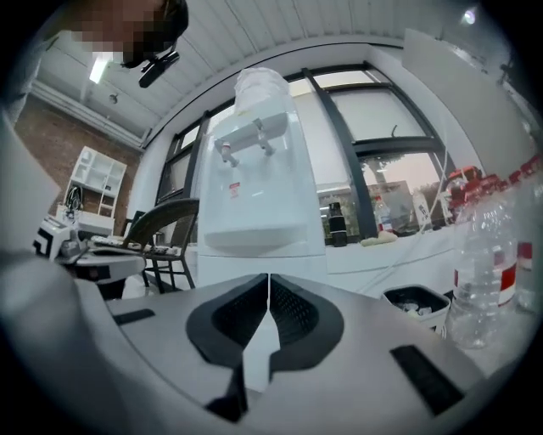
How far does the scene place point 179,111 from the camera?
64.47 inches

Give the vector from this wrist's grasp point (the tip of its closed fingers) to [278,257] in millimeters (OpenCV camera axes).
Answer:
(20, 24, 115)

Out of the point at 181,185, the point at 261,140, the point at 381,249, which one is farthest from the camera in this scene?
the point at 181,185

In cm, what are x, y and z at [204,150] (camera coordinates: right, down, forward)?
(-93.5, -87.2, 156.4)

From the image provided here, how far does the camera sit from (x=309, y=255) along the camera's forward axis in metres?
0.20

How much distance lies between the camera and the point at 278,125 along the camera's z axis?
308mm

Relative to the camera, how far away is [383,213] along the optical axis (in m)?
0.50

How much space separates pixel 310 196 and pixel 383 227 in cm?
52.1

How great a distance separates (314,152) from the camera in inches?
36.95

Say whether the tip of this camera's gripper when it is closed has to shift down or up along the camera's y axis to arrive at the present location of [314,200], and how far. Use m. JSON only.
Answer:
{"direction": "up", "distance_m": 0.077}

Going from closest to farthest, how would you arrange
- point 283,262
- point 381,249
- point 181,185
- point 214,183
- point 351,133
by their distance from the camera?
point 283,262 < point 214,183 < point 381,249 < point 351,133 < point 181,185

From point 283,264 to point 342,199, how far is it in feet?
2.55

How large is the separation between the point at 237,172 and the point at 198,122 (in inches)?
98.61

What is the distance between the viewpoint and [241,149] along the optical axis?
355mm

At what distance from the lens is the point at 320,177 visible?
0.89m

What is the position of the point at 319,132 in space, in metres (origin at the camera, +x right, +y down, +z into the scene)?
(0.412, -0.689, 0.956)

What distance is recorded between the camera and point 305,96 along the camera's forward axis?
1.11 meters

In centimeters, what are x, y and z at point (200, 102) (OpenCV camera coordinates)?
(-116.1, -182.7, 155.4)

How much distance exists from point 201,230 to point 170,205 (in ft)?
0.72

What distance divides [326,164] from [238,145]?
0.75m

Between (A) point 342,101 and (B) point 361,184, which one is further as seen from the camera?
(A) point 342,101

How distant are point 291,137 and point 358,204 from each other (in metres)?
0.67

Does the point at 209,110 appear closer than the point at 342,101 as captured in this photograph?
No

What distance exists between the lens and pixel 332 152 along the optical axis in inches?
34.76

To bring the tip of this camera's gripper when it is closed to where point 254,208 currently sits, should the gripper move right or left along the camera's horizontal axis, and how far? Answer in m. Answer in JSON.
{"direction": "left", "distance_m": 0.031}

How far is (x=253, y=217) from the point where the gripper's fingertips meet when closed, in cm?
19.0

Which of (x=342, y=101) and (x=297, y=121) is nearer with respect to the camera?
(x=297, y=121)
